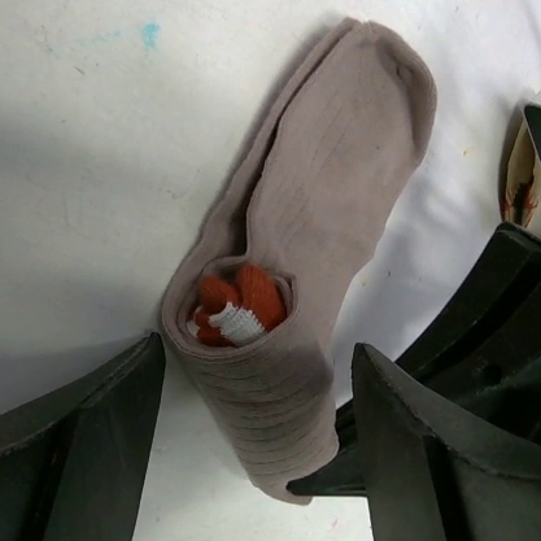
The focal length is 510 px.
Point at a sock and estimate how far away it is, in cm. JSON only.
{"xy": [340, 142], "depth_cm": 18.7}
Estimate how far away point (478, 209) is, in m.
0.318
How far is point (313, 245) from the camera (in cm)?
18.5
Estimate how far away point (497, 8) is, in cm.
27.0
